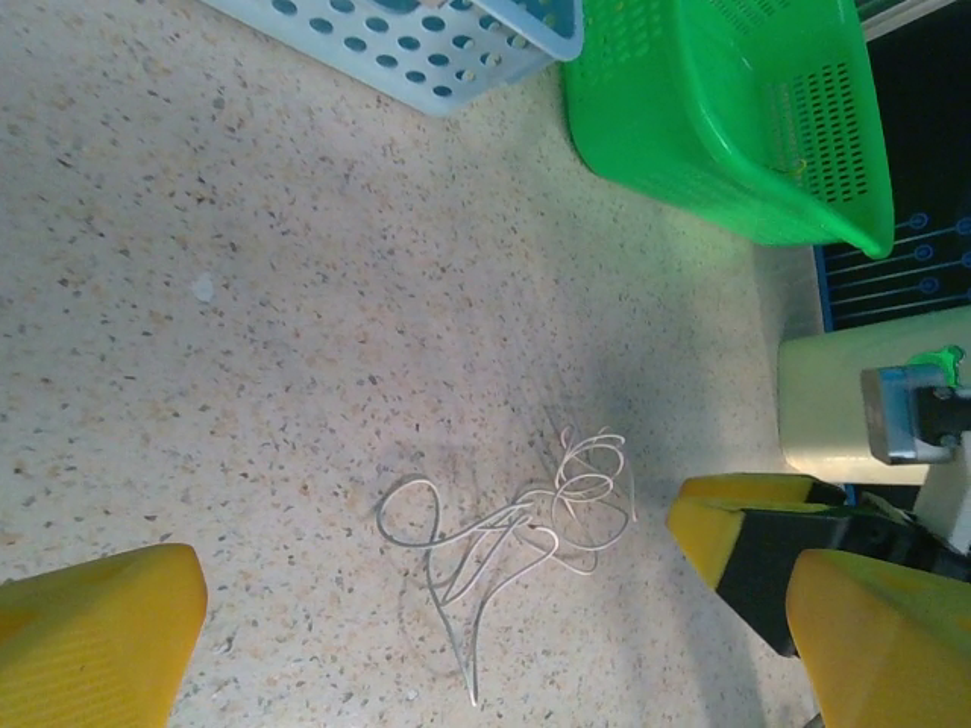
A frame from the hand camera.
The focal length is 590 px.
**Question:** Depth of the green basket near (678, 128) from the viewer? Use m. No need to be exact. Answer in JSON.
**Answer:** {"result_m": 0.30}

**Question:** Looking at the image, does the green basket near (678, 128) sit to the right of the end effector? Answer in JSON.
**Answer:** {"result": true}

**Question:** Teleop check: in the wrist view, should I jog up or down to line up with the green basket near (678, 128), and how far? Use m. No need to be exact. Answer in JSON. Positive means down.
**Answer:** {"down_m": -0.04}

